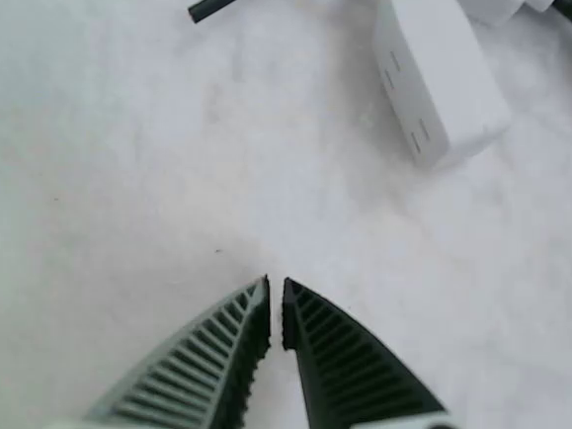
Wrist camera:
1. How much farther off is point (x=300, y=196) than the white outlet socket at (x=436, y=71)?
0.030m
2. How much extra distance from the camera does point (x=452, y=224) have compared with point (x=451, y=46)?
0.027m
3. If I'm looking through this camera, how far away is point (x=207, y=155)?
0.176m
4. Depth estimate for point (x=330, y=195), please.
0.175m
